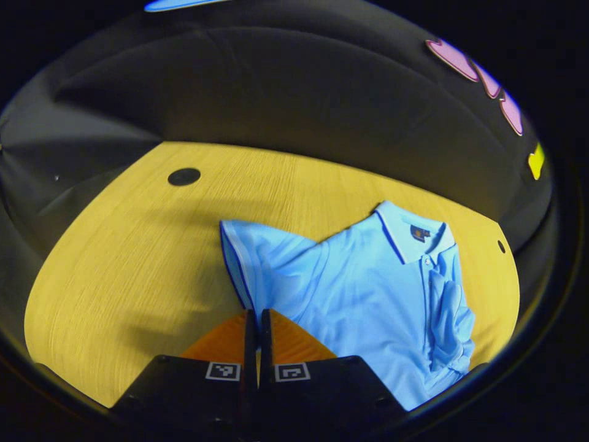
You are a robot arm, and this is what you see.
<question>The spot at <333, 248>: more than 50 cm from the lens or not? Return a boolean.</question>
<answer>false</answer>
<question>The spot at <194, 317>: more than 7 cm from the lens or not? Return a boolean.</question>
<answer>true</answer>
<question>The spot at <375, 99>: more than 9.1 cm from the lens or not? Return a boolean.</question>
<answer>true</answer>
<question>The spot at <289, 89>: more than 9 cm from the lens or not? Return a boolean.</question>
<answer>true</answer>
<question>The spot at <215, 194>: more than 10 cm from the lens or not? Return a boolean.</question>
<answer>true</answer>
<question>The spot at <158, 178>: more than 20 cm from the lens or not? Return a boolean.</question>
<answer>true</answer>
